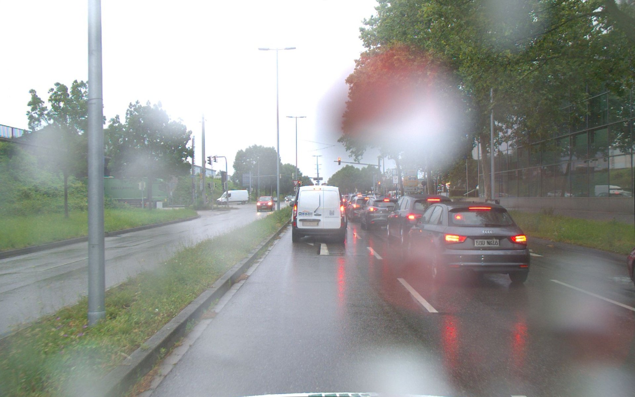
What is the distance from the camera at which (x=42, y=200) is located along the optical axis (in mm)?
34711

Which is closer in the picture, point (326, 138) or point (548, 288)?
point (548, 288)

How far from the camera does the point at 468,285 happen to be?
9304mm

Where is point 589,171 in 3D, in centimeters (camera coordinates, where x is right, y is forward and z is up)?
(2774, 5550, 235)

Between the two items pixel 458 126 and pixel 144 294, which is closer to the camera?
pixel 144 294

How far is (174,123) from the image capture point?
44.6 metres

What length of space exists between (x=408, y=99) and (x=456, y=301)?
20187 mm

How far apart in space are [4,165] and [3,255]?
73.3ft

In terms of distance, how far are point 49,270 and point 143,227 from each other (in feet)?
54.7

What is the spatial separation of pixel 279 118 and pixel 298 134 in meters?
17.0

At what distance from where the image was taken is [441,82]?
2807 cm

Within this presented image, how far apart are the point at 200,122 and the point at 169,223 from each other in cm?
3325

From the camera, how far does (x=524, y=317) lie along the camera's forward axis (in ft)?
28.4

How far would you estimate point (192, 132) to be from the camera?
44925 mm

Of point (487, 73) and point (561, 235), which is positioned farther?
point (487, 73)

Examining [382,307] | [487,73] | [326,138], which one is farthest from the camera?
[487,73]

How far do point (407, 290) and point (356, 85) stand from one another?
79.1 feet

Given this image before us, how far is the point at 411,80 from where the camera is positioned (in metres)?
29.2

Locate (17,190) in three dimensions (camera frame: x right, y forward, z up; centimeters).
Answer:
(-1925, 3361, 29)

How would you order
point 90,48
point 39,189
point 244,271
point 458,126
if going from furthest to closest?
point 39,189 > point 458,126 > point 244,271 > point 90,48

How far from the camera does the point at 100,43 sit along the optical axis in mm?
5689

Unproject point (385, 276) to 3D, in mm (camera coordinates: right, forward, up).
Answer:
(1151, 9847, -1425)

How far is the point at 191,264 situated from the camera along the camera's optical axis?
29.4 feet
